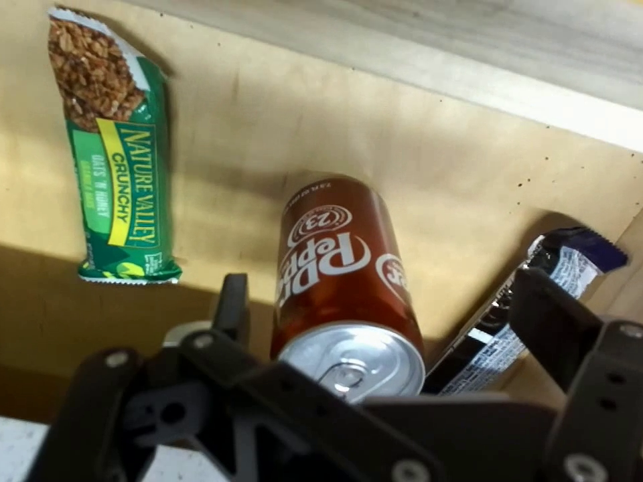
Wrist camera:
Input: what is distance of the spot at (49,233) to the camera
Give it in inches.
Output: The spot at (49,233) sits about 10.2 inches away.
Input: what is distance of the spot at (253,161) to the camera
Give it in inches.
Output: The spot at (253,161) sits about 9.4 inches away.
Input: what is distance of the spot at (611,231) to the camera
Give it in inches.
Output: The spot at (611,231) sits about 10.6 inches away.
